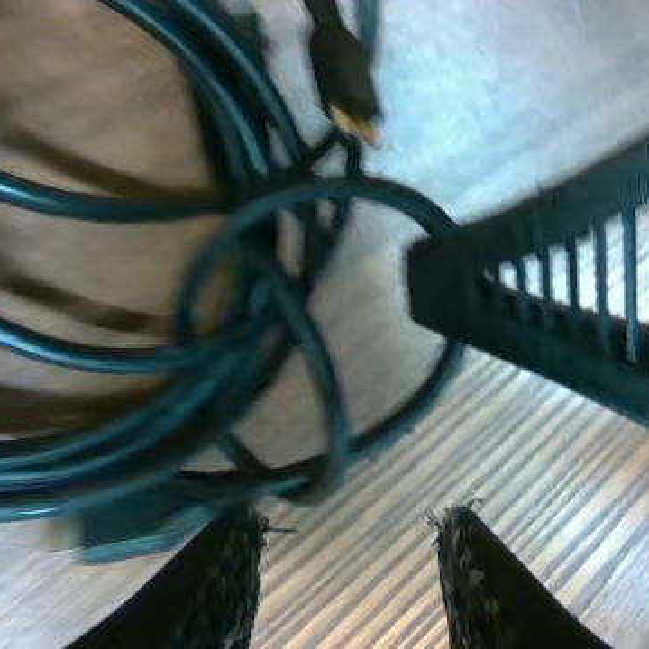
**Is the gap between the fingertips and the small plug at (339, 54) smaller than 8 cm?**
No

